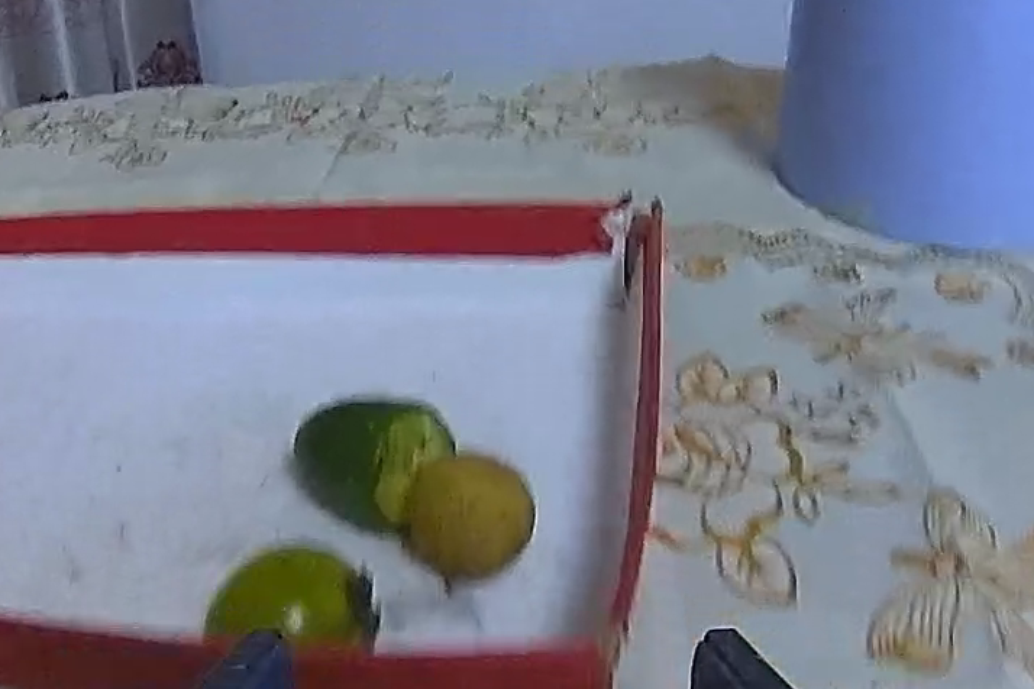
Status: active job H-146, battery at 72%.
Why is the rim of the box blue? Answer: It isn't blue; the rim is red.
Can I get the width of the yellowish fruit near (472, 517) (mm)? Number only. Answer: 29
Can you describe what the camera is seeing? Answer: A shallow box with a white inside sits on a pale tablecloth with a floral pattern, and a few green and yellowish fruits lie in it. A large smooth bluish object stands on the cloth behind it, and two dark gripper tips show at the bottom edge.
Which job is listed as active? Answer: H-146
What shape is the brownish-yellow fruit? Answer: It is round, like a small ball.
